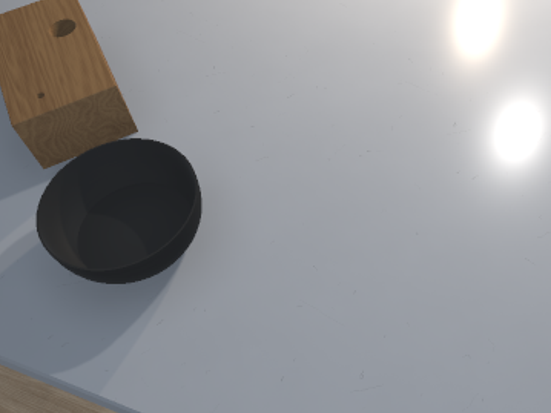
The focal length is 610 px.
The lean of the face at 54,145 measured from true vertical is 0 deg.
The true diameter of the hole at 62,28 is 2.3cm.
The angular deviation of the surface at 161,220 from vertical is 90 deg.
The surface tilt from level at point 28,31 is 0 deg.
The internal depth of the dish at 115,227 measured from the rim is 3.9cm.
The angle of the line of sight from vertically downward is 36 deg.
